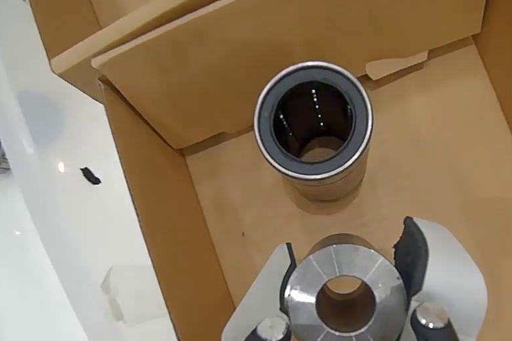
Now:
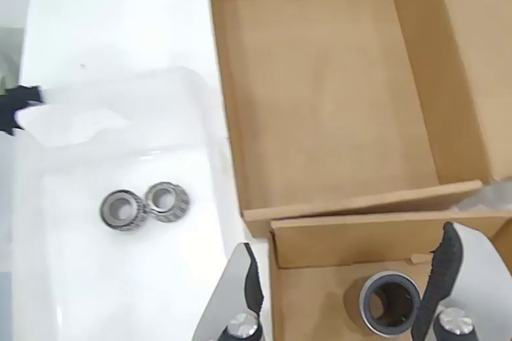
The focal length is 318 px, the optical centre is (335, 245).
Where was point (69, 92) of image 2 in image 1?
out of view
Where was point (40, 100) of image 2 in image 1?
out of view
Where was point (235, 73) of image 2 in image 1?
out of view
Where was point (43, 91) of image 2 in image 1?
out of view
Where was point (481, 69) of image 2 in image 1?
out of view
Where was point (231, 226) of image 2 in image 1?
hidden
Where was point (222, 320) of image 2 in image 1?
moved
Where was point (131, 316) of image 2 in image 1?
[38, 272]
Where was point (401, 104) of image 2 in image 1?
out of view
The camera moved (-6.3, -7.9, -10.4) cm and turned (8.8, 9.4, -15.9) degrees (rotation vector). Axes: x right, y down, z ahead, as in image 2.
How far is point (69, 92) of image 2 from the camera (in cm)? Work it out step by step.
Match in image 1: out of view, so can't triangulate
Estimated depth ≈ 21.7 cm
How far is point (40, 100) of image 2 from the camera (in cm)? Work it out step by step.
Match in image 1: out of view, so can't triangulate
Estimated depth ≈ 21.4 cm
